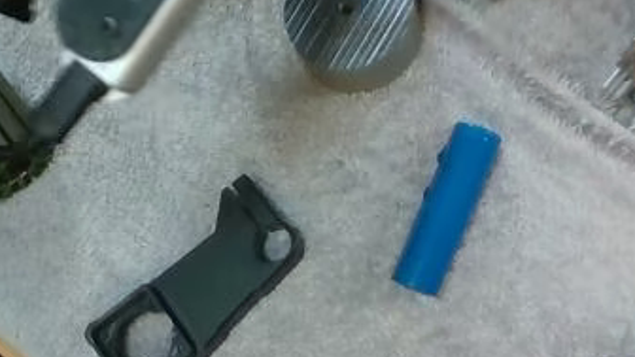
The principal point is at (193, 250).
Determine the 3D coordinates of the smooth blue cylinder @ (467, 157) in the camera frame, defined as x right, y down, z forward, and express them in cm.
(10.1, -3.5, 42.6)
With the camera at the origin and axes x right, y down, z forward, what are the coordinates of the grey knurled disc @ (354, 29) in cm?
(6.0, -8.3, 43.1)
